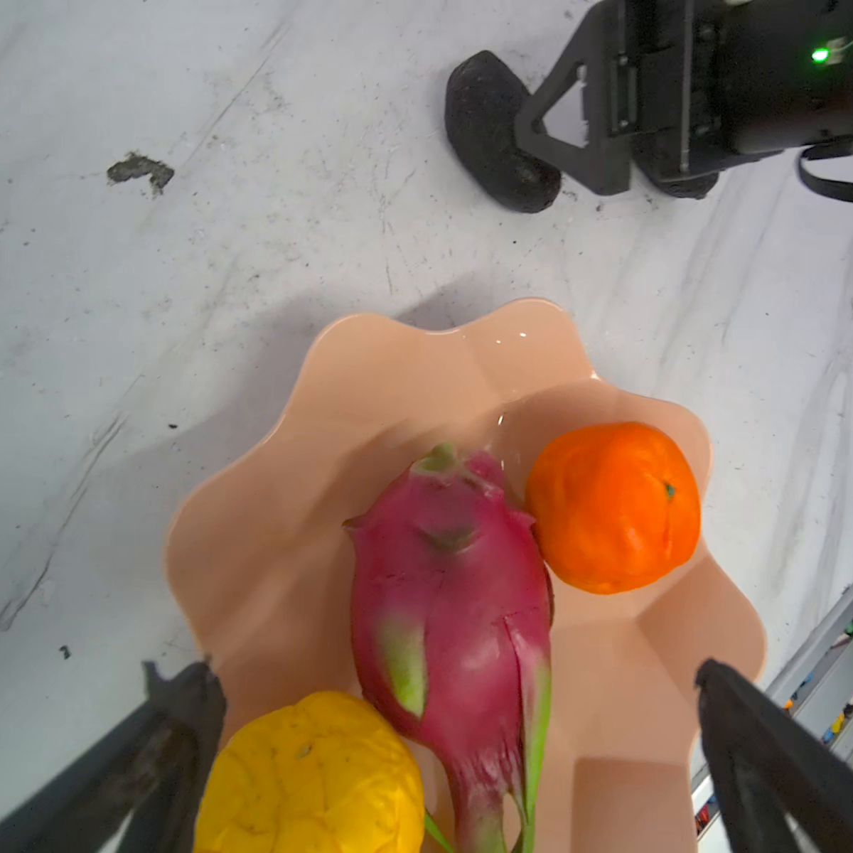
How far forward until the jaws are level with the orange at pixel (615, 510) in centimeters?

Around 9.2 centimeters.

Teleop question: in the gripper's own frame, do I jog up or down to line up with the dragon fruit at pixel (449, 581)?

Down.

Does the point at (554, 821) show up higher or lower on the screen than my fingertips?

Lower.

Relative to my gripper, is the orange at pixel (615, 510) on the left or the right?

Right.

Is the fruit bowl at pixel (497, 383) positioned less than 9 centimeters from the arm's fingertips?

No.

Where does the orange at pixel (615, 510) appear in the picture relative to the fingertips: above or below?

Above.

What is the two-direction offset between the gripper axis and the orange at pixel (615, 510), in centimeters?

Right: 6.1 centimeters, down: 2.7 centimeters.

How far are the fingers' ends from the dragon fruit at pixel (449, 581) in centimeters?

Around 7.7 centimeters.

